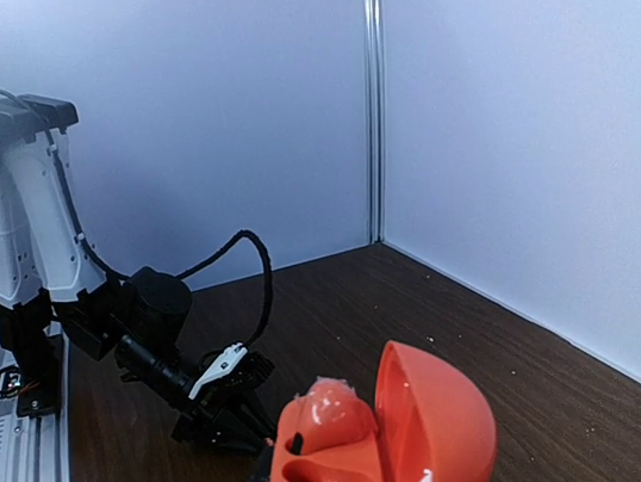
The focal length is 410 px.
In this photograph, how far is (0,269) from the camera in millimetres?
397

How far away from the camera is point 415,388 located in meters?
0.068

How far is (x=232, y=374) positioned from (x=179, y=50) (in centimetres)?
59.4

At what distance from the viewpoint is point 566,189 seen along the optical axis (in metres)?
0.537

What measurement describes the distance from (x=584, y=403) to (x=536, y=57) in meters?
0.508

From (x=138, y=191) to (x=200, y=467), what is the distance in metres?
0.518

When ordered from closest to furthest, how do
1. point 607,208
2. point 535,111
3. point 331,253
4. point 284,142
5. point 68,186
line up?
point 68,186
point 607,208
point 535,111
point 284,142
point 331,253

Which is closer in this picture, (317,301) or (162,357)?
(162,357)

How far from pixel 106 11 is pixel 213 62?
9.07 inches

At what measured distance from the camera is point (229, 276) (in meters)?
0.825

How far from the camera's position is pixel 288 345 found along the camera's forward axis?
23.25 inches

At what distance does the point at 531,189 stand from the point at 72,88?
80.2cm

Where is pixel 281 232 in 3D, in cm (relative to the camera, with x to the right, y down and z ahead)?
(-8.5, -2.0, 89.0)

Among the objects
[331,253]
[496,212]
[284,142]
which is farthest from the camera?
[331,253]

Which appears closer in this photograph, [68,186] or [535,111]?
[68,186]

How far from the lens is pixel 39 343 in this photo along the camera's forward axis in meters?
0.471

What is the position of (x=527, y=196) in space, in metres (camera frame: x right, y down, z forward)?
(0.341, -0.075, 0.607)

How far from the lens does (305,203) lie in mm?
899

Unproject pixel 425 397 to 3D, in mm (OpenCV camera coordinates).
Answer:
(18, 27, 65)

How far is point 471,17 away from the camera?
0.610 m

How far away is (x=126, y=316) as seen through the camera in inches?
14.85

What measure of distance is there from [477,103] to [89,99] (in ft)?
2.258

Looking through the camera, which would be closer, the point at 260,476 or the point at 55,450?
the point at 260,476
